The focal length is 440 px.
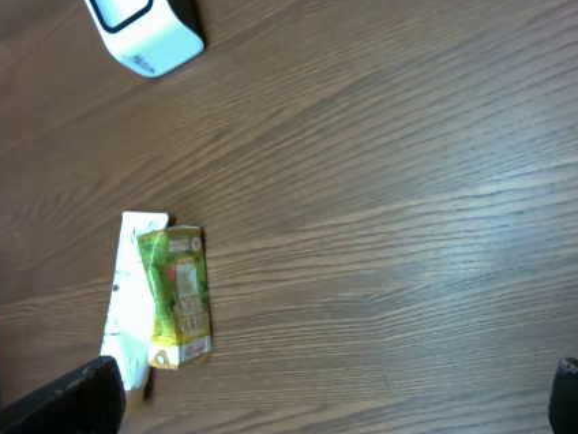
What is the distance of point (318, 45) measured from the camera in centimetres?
42.4

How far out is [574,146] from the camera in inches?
12.23

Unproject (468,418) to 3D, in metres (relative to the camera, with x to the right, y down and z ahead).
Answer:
(0.143, 0.161, 0.338)

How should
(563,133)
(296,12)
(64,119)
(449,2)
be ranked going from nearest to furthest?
(563,133)
(449,2)
(296,12)
(64,119)

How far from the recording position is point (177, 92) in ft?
1.673

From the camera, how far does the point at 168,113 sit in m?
0.515

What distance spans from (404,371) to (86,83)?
51.4 centimetres

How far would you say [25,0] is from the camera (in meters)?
0.629

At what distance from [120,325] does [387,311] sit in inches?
10.90

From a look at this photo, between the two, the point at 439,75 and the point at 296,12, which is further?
the point at 296,12

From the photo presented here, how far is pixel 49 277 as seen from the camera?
0.603 meters

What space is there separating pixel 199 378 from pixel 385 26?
0.394 metres

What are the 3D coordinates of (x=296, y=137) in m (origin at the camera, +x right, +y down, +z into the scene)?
(0.009, -0.077, 0.431)

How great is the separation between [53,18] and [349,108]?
465mm

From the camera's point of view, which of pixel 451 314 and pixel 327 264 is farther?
pixel 327 264

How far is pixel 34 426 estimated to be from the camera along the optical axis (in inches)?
2.88

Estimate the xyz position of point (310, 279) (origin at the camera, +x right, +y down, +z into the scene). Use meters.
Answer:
(0.021, 0.058, 0.415)

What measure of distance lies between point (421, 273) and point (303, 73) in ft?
0.729

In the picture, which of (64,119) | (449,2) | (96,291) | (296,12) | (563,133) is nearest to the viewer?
(563,133)

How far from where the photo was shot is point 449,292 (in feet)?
1.152

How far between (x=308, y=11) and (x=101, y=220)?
1.130ft

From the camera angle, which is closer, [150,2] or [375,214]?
[375,214]

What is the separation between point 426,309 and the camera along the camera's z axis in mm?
360
